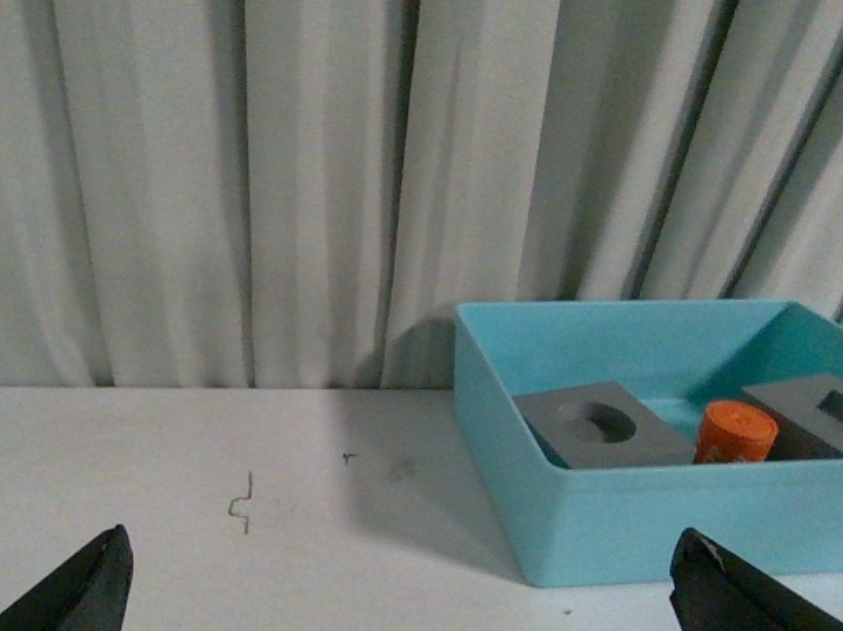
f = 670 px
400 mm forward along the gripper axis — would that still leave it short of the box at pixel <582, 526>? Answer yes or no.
no
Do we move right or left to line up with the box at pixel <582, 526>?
right
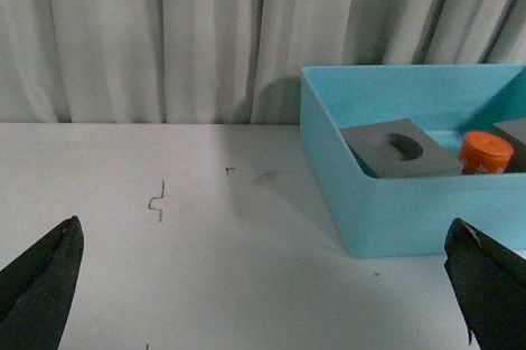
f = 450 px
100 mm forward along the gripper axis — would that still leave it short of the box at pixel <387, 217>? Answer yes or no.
yes
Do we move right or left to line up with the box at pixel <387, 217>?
right
